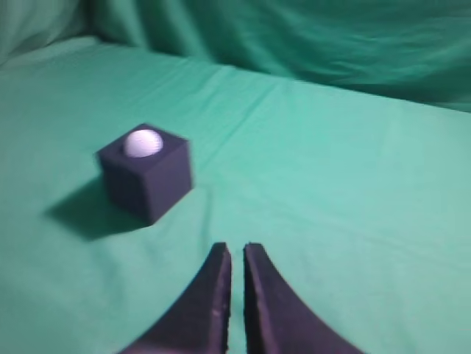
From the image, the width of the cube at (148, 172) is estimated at 120 mm.
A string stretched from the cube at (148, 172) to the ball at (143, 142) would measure 40 mm.
